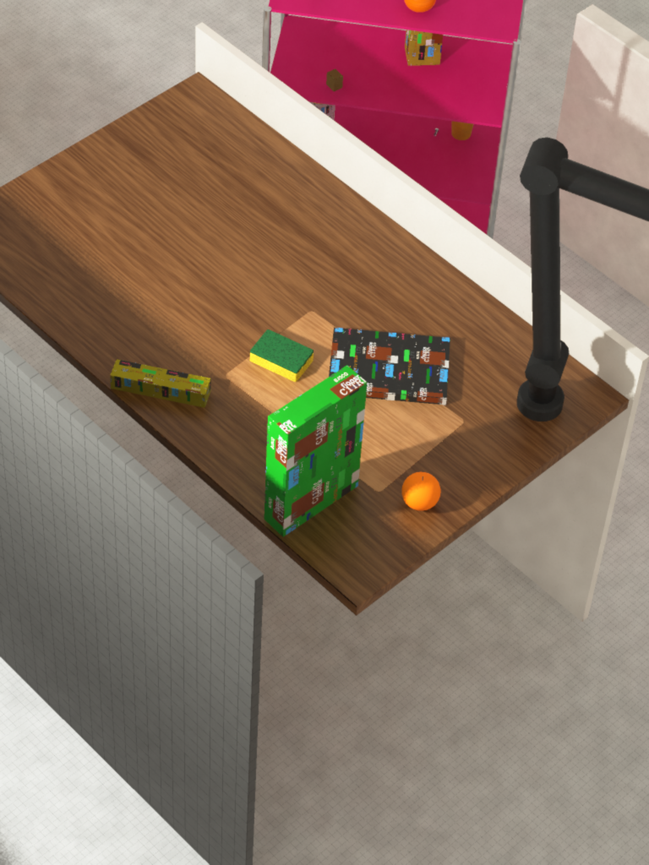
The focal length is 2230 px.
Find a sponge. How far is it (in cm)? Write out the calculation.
Location: (281, 355)
Edge pixels: (256, 343), (306, 367)
Size in pixels = √((306 - 256)² + (367 - 343)²) = 55 px
True size ≈ 11.6 cm
Depth = focal length × true size / size in pixels = 2230 × 11.6 / 55 = 470.3 cm
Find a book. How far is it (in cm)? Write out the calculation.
Location: (395, 363)
Edge pixels: (330, 361), (447, 371)
Size in pixels = √((447 - 330)² + (371 - 361)²) = 117 px
True size ≈ 23.6 cm
Depth = focal length × true size / size in pixels = 2230 × 23.6 / 117 = 449.8 cm
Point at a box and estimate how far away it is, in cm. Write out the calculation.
Location: (160, 383)
Edge pixels: (111, 373), (210, 393)
Size in pixels = √((210 - 111)² + (393 - 373)²) = 101 px
True size ≈ 20.1 cm
Depth = focal length × true size / size in pixels = 2230 × 20.1 / 101 = 443.8 cm
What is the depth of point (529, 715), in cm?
492.7
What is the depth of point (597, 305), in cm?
572.5
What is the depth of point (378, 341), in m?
4.54
